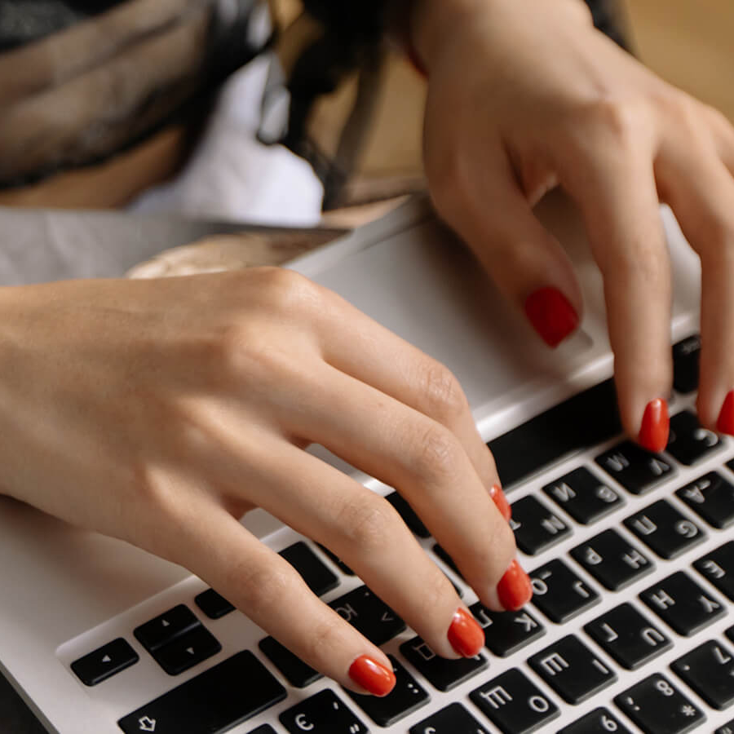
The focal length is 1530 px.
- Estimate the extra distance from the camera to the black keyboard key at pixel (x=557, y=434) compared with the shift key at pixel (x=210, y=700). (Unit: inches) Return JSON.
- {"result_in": 2.5}
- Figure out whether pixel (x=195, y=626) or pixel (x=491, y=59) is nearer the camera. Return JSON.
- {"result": "pixel (x=195, y=626)"}
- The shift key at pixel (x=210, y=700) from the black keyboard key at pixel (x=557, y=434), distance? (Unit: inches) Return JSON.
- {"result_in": 5.4}
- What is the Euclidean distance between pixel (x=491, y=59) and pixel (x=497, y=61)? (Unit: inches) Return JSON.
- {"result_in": 0.1}
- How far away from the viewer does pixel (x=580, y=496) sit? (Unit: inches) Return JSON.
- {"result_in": 17.5}
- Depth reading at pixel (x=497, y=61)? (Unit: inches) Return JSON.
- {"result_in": 21.3}
